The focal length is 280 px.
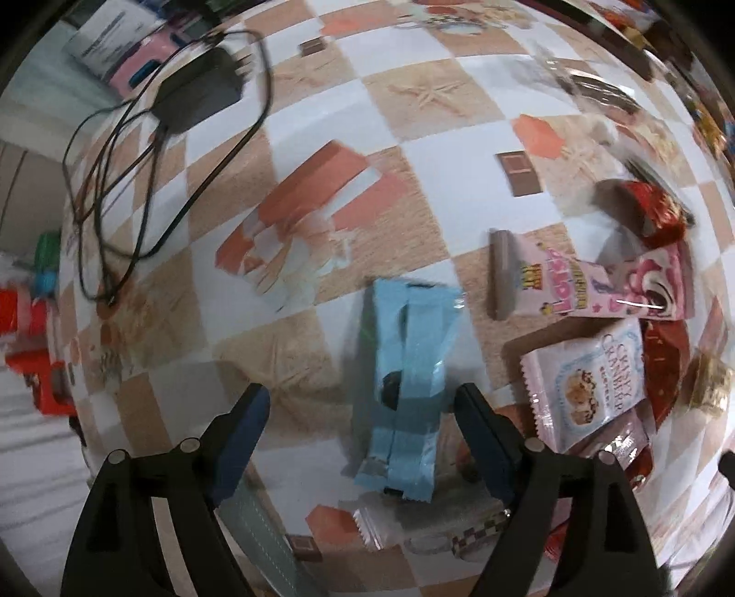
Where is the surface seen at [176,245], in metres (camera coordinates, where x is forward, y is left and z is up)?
(0.150, 0.119, 0.043)

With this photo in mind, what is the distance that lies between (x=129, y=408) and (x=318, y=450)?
16.2 centimetres

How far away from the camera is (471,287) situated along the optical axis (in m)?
0.119

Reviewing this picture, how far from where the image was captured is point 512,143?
0.115 m

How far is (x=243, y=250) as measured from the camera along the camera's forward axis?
5.47 inches

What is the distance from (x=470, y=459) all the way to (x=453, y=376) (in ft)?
0.145

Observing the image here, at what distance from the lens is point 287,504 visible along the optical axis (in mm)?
132

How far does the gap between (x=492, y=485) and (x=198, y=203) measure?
0.204m

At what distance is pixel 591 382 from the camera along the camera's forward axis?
0.091 meters

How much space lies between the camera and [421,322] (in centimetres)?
11.3

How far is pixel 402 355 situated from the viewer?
113mm

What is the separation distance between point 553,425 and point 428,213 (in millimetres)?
115

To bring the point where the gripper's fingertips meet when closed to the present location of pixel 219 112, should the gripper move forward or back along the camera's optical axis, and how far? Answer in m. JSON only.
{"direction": "forward", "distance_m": 0.020}

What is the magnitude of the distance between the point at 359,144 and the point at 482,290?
0.316ft

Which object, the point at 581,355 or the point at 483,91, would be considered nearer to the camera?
the point at 581,355

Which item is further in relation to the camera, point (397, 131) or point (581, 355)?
point (397, 131)

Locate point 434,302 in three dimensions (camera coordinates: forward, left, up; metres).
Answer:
(0.114, -0.030, 0.004)

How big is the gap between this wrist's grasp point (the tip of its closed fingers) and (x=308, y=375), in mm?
26

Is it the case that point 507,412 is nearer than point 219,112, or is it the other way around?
point 507,412

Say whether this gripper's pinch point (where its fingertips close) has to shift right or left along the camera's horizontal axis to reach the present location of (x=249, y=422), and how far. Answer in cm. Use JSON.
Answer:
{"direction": "left", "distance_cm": 3.9}

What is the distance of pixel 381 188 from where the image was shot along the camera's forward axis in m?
0.127

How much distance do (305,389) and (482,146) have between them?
0.498 feet

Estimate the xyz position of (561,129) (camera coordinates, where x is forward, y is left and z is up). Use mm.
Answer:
(108, -118, 108)

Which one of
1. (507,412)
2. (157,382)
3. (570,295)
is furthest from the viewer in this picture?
(157,382)

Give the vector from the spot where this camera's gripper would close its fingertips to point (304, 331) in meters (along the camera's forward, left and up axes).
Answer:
(0.001, 0.027, 0.026)

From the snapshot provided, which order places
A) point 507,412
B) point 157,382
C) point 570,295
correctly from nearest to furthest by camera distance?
1. point 570,295
2. point 507,412
3. point 157,382

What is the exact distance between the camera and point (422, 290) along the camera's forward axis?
11.5cm
